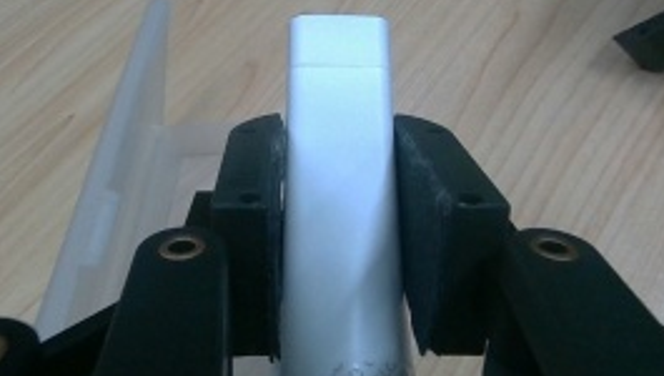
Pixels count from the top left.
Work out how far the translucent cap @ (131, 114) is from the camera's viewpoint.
14.2 centimeters
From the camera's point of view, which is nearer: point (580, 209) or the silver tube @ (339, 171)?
the silver tube @ (339, 171)
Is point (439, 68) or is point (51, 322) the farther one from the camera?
point (439, 68)
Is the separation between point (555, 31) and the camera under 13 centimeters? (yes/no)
no
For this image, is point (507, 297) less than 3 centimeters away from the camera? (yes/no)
no
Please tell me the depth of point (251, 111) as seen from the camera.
24.8 centimeters
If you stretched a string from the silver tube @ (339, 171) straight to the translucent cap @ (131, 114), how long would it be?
7.3 centimeters
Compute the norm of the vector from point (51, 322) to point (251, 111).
16.5 centimeters
